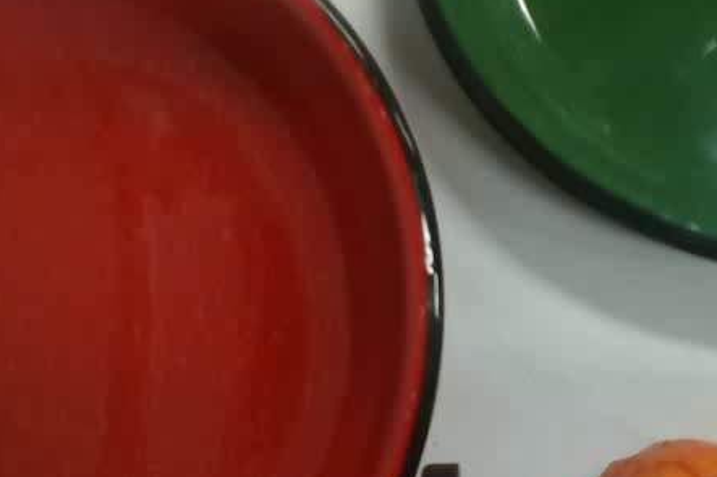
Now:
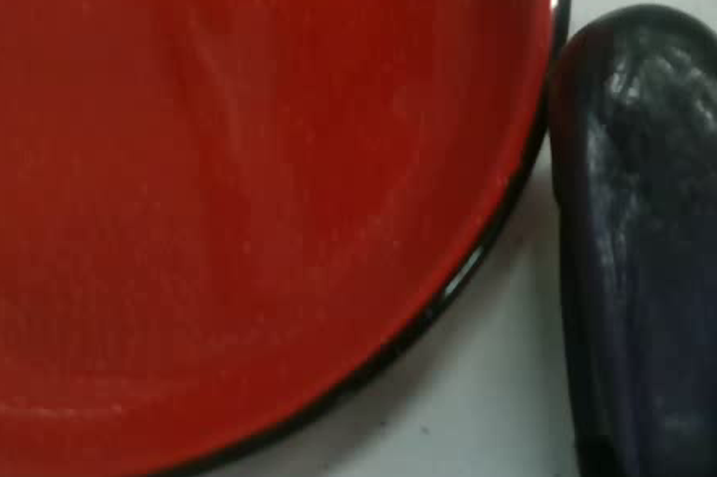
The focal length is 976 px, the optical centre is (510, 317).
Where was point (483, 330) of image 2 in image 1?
out of view
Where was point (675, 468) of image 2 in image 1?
out of view
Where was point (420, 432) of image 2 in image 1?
out of view
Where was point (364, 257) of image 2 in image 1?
out of view
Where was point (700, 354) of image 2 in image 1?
out of view
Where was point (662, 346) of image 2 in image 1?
out of view
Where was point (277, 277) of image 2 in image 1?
out of view
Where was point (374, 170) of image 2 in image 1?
out of view
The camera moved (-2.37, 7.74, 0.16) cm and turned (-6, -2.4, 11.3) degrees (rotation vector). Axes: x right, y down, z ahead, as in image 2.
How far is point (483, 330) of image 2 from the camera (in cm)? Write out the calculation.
In image 1: out of view, so can't triangulate
Depth ≈ 24.5 cm
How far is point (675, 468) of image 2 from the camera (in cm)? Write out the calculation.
In image 1: out of view, so can't triangulate
Depth ≈ 16.4 cm
